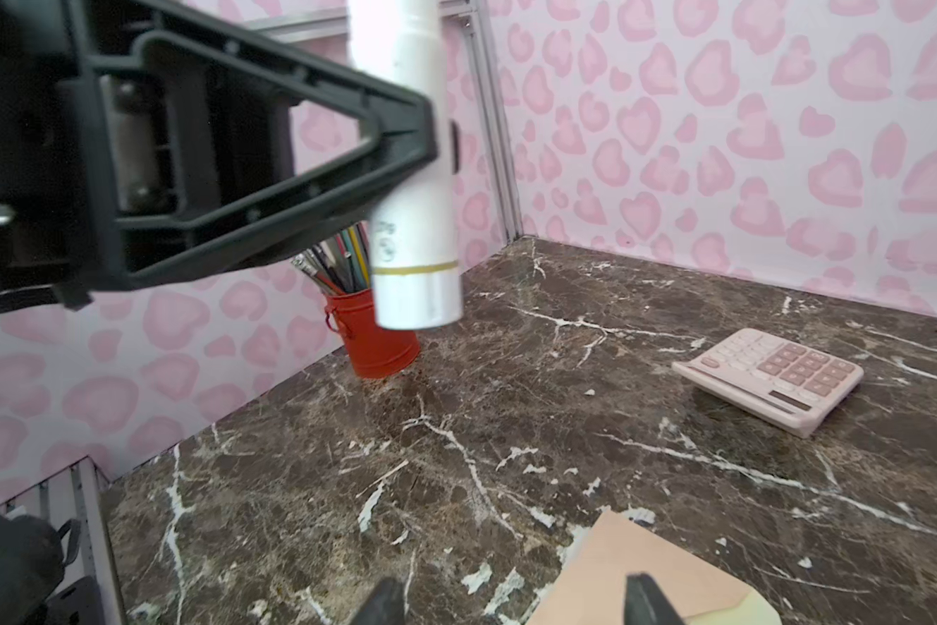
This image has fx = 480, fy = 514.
- Estimate depth: the upright white glue stick at pixel (395, 17). A rough figure will do.
- Approximately 118 millimeters.
- What horizontal-and-vertical displacement aligns the gripper with the upright white glue stick at pixel (395, 17)? A rough figure will do.
- Left by 27 millimeters, up by 92 millimeters.
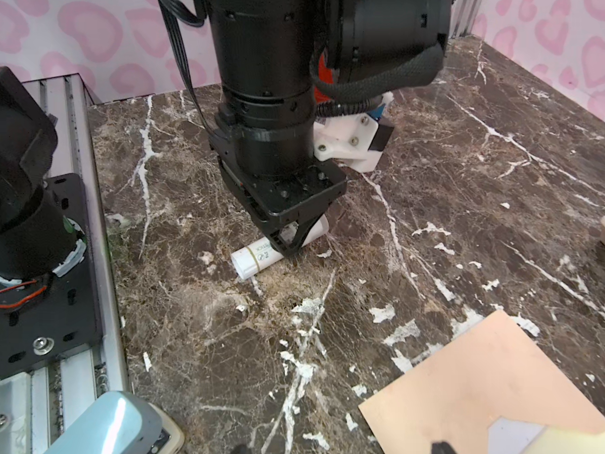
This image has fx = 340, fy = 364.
- Estimate depth: the peach-tan envelope. A rough figure will do.
- Approximately 272 millimeters.
- What horizontal-and-vertical displacement aligns the gripper with the letter? A rough figure will do.
- Right by 130 millimeters, down by 148 millimeters.
